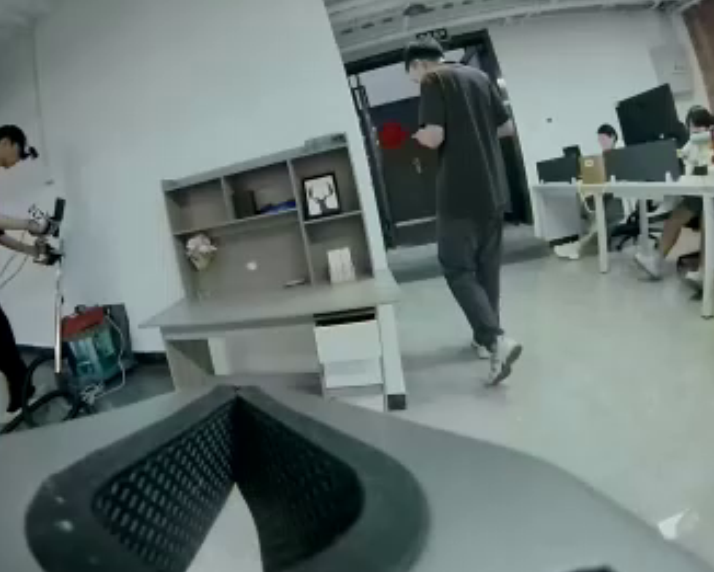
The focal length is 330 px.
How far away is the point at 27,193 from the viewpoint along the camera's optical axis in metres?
1.474

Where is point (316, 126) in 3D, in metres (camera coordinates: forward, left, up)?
(1.364, 0.148, 0.702)

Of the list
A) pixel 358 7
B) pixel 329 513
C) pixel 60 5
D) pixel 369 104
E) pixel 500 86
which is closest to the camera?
pixel 329 513

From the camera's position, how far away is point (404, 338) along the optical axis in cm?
247.3

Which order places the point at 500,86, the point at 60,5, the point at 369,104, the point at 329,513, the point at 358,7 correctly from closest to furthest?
the point at 329,513 → the point at 60,5 → the point at 358,7 → the point at 500,86 → the point at 369,104

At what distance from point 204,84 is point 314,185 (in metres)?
0.767

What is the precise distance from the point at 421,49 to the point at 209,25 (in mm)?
1141

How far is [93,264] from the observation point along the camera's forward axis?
158.2 cm

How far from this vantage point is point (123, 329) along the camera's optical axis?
165.7 cm

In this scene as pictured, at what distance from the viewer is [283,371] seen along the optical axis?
1615 mm

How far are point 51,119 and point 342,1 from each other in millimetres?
2681

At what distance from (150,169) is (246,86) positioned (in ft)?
2.254

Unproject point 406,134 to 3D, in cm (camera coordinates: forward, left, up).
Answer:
(428.9, -73.9, 196.1)

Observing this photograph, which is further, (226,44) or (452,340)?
(452,340)

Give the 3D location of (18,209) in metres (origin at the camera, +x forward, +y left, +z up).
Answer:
(1.501, 2.384, 0.480)

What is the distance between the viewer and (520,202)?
404.7 cm

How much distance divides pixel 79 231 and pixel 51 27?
1556 mm

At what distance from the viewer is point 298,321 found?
1128mm

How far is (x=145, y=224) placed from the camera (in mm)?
1501

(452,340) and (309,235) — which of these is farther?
(452,340)

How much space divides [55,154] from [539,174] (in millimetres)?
4570

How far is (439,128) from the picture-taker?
1475mm
